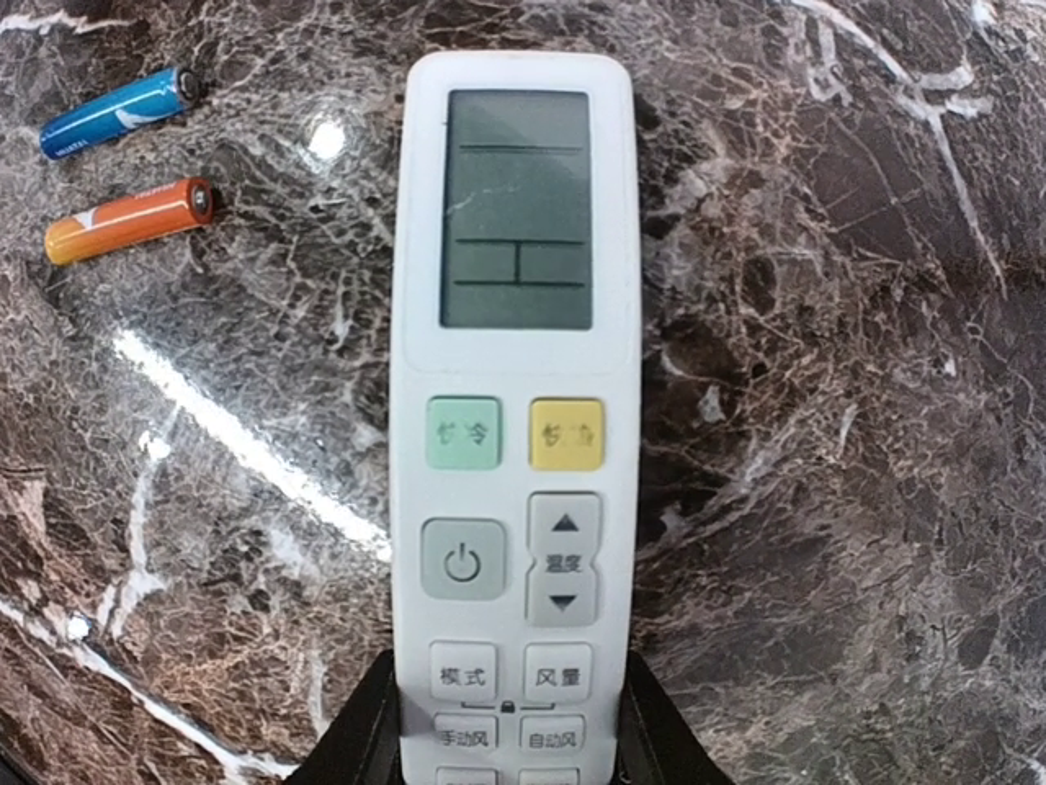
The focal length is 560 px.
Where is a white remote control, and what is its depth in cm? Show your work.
Position in the image: (517, 322)
Opposite edges: (391, 418), (638, 418)
Apparent size = 638 - 391 = 247 px
Actual size ≈ 3.5 cm
Depth = focal length · actual size / apparent size = 560 · 3.5 / 247 = 7.9 cm
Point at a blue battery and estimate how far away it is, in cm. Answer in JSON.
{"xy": [165, 94], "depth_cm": 8.9}
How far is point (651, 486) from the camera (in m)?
0.102
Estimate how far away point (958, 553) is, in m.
0.101
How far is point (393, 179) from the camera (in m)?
0.098
